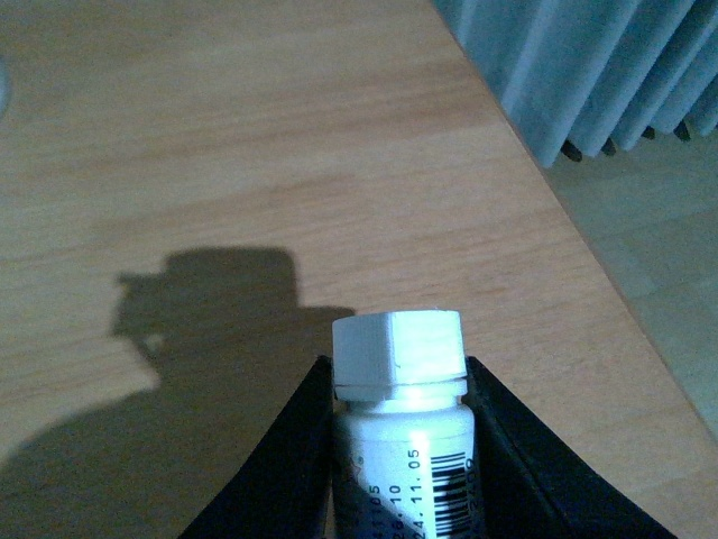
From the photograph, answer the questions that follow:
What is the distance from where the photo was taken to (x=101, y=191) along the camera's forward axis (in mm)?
188

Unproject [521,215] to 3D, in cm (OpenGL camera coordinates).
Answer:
(7.0, 2.6, -19.3)

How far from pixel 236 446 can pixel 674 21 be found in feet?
2.756

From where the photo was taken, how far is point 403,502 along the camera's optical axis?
73 millimetres

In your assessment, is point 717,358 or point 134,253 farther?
point 717,358

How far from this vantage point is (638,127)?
0.840 meters

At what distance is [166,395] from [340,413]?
0.088m

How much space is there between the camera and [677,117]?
2.892ft

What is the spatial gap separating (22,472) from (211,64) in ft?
0.654

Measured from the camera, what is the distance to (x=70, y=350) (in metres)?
0.152

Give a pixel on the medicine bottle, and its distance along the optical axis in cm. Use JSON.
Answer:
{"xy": [399, 449], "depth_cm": 7.5}

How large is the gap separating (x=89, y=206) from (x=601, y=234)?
845 mm

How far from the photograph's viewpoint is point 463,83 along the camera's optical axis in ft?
0.776

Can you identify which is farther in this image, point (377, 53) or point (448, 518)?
point (377, 53)

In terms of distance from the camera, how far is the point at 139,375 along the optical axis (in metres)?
0.149

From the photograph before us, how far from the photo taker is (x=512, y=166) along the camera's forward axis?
0.679ft

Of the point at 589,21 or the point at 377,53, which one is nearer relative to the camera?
the point at 377,53

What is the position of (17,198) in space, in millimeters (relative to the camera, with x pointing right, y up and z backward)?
(-142, 32, -184)
